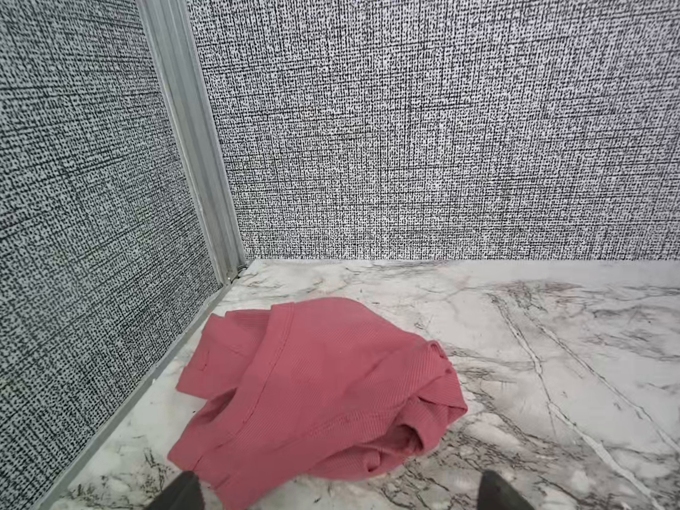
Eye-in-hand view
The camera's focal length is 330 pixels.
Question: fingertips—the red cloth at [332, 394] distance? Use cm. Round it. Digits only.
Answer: 15

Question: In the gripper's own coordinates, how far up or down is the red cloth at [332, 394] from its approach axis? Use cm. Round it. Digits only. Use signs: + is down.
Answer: 8

